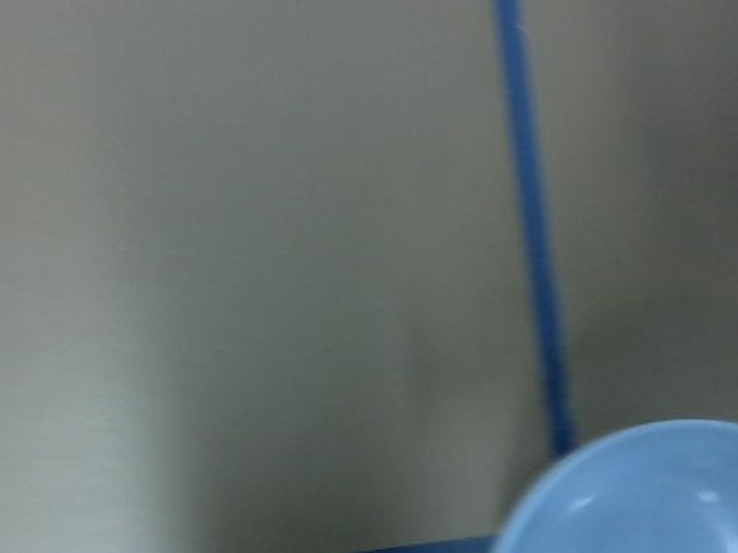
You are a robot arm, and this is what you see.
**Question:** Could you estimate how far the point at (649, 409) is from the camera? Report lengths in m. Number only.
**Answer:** 0.335

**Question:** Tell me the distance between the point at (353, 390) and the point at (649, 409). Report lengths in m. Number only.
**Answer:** 0.124

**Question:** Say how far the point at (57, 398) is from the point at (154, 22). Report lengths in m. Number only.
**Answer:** 0.158

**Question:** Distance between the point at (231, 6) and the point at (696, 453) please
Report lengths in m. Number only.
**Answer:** 0.260

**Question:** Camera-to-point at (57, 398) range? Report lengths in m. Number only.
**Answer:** 0.338

